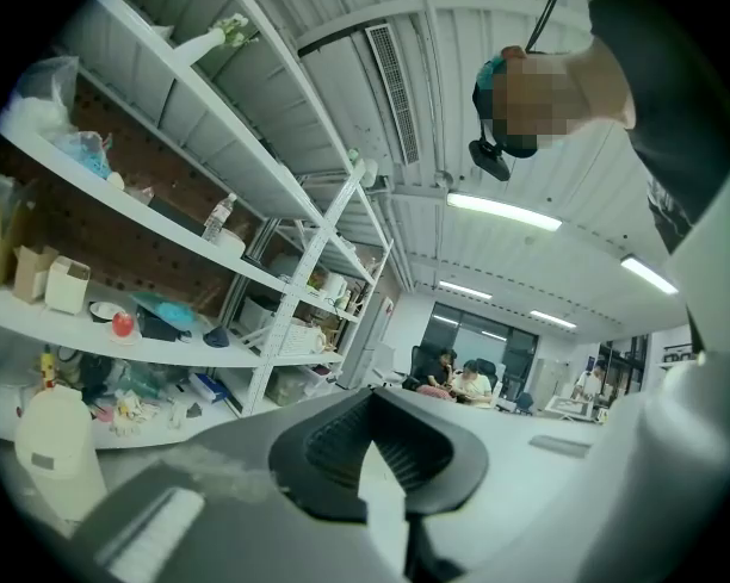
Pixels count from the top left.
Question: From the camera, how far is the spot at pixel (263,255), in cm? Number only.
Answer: 131.5

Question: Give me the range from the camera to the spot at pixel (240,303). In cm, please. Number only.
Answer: 123.2

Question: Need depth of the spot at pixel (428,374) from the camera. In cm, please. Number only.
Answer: 199.4

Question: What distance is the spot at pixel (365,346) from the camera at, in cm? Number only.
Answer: 249.0

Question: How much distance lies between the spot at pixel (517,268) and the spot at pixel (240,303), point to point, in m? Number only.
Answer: 3.993

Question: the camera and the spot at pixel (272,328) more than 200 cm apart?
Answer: nope

